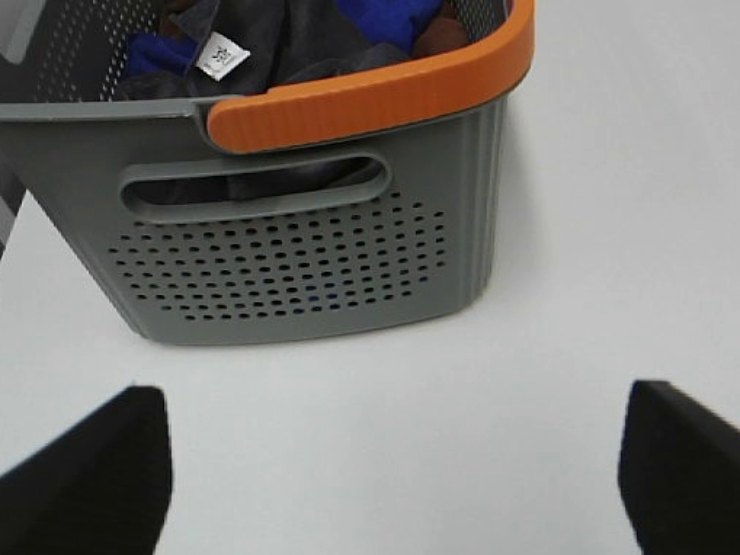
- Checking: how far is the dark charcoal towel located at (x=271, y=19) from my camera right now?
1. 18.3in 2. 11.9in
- 1. 18.3in
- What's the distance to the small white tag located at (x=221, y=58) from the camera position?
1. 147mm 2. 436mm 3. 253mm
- 2. 436mm
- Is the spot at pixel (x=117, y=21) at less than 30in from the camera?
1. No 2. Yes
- 2. Yes
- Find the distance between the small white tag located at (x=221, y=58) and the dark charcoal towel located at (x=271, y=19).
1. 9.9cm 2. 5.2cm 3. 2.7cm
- 2. 5.2cm
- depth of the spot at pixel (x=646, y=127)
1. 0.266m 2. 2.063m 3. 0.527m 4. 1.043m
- 3. 0.527m
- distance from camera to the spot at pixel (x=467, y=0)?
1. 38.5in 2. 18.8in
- 2. 18.8in
